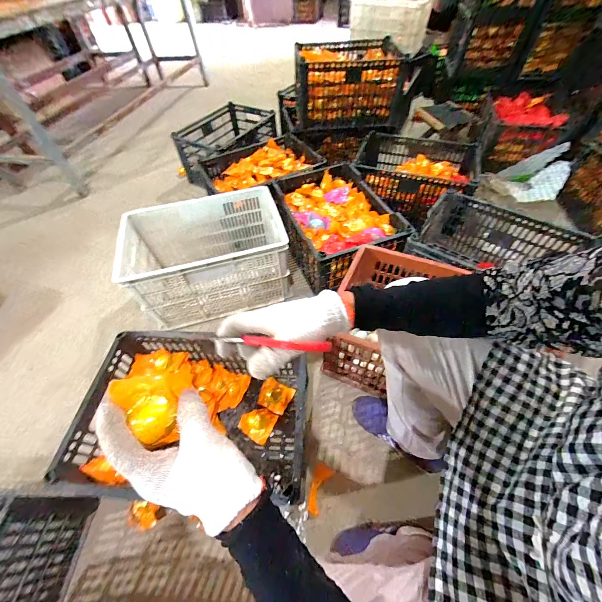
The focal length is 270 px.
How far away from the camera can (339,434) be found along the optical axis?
27.62 inches

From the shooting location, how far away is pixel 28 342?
0.908m

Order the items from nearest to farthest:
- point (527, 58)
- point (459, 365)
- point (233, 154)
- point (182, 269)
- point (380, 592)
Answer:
point (380, 592) < point (459, 365) < point (182, 269) < point (233, 154) < point (527, 58)

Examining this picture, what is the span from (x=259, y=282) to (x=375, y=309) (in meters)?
0.545

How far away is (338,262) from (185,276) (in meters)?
0.436

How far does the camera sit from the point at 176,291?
0.789 meters

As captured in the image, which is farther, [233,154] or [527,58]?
[527,58]

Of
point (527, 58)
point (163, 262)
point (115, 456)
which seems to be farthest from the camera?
point (527, 58)

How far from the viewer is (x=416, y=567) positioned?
0.326 metres

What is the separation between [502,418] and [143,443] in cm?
42.4

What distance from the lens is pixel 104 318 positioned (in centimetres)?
96.9

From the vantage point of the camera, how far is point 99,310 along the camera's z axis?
0.981 metres

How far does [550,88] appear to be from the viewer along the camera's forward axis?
1239 millimetres

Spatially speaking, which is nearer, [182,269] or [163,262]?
[182,269]

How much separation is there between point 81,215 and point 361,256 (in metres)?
1.369

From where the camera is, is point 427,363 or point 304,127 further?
point 304,127

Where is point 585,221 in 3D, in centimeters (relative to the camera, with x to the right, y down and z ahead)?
(103.2, -28.6, 98.8)

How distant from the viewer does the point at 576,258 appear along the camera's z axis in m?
0.253

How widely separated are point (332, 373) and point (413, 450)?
27.3cm

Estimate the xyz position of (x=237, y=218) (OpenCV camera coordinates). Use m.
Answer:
(-0.230, -0.299, 0.991)

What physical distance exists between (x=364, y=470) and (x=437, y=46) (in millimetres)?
2628

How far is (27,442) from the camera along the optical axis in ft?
2.411

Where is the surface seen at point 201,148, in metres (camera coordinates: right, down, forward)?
(-0.435, -0.665, 1.191)
